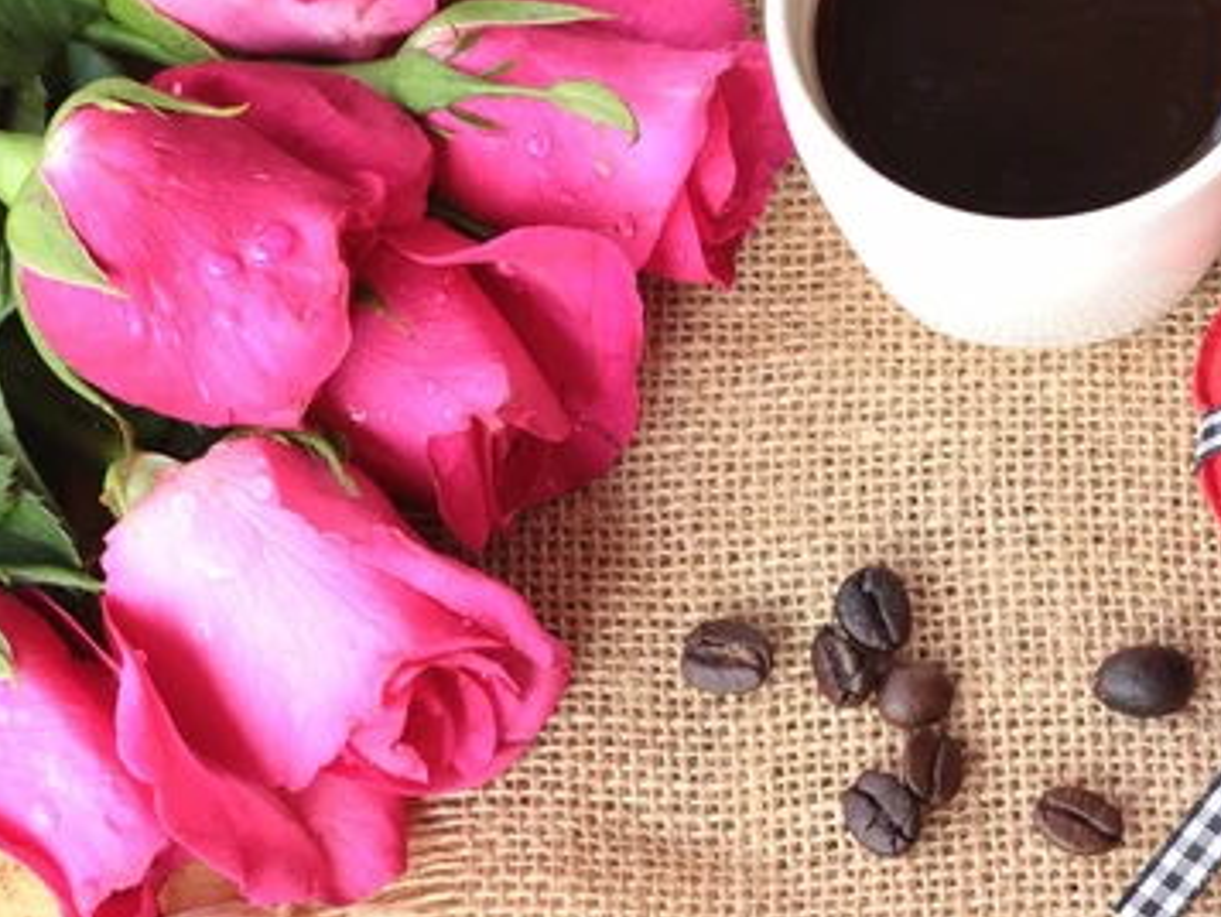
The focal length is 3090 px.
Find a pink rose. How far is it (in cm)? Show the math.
Pixel: (309, 668)
Edge pixels: (141, 497), (429, 795)
Apparent size = √((429 - 141)² + (795 - 497)²) = 414 px
True size ≈ 5.7 cm
Distance = focal length × true size / apparent size = 3090 × 5.7 / 414 = 42.5 cm
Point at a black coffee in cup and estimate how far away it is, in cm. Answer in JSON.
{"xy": [1034, 35], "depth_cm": 42.9}
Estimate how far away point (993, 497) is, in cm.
47.2
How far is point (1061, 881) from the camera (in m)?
0.46
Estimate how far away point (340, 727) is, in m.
0.43
